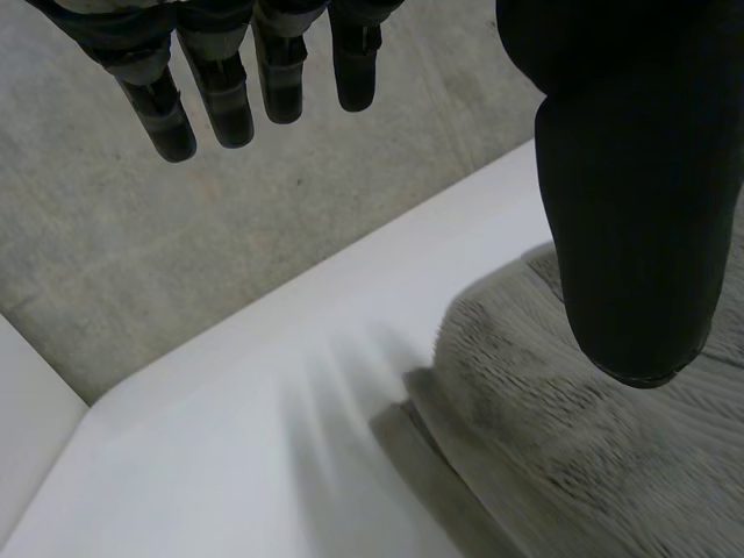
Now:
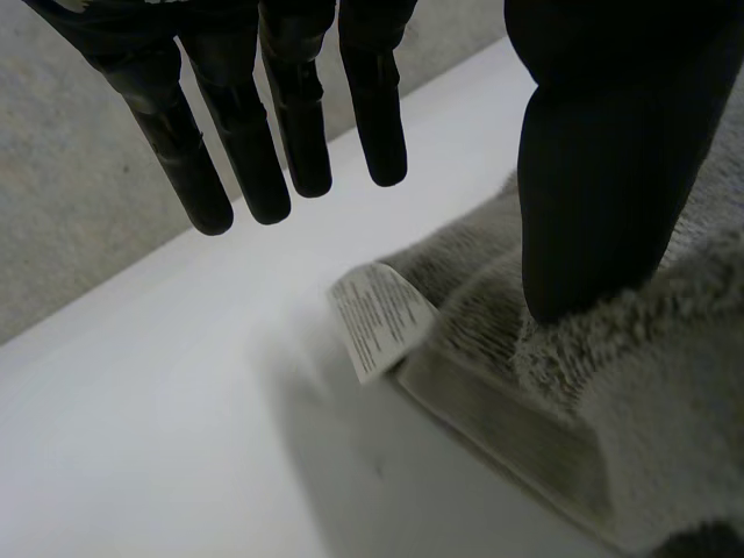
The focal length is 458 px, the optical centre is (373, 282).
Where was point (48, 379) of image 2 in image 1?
[251, 387]
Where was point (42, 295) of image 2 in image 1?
[210, 304]
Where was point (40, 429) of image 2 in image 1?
[274, 439]
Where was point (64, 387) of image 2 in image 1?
[280, 396]
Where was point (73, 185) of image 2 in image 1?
[251, 196]
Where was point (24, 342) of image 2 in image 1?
[198, 349]
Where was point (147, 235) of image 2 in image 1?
[310, 249]
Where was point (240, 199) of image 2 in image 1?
[403, 215]
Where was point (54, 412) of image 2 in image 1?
[283, 421]
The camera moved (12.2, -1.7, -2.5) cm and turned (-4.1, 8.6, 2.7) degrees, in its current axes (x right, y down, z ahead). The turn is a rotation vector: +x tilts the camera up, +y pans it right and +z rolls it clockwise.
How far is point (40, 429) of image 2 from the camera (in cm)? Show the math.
Same point in image 1: (274, 439)
Lens distortion: small
With the camera's turn undone = (274, 439) rotated by (4.1, -8.6, -2.7) degrees = (209, 415)
Shift in x = 209 - 40 = 169 px
Pixels from centre = 209 - 373 = -164 px
Depth = (focal length · move right - pixels from centre · move ahead) / shift = (458 · 12.2 - (-164) · (-2.5)) / 169 = (5587.6 - 410) / 169 = 5177.6 / 169 = 30.6 cm
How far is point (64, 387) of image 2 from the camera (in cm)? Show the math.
Same point in image 1: (280, 396)
Lens distortion: small
With the camera's turn undone = (280, 396) rotated by (4.1, -8.6, -2.7) degrees = (213, 372)
Shift in x = 213 - 64 = 149 px
Pixels from centre = 213 - 373 = -160 px
Depth = (focal length · move right - pixels from centre · move ahead) / shift = (458 · 12.2 - (-160) · (-2.5)) / 149 = (5587.6 - 400) / 149 = 5187.6 / 149 = 34.8 cm
